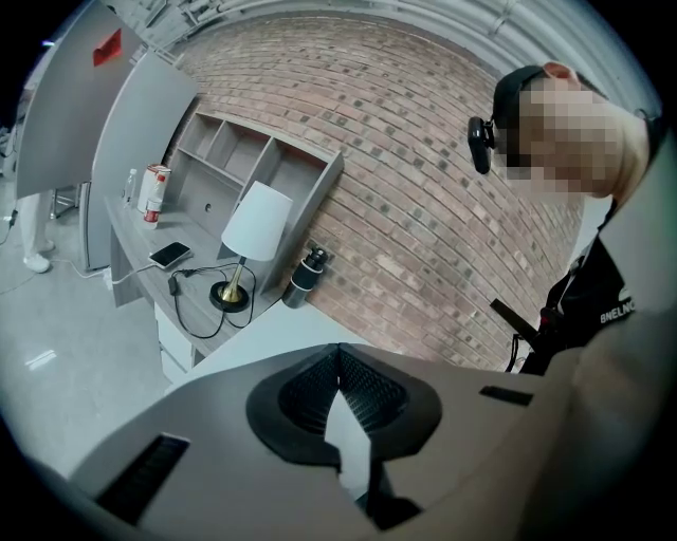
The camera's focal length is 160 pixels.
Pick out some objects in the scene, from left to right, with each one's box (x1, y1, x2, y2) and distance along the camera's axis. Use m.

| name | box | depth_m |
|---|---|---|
| gray wooden shelf | [165, 111, 344, 292] | 0.570 |
| white table lamp | [211, 182, 292, 313] | 0.359 |
| black bottle | [281, 247, 329, 309] | 0.555 |

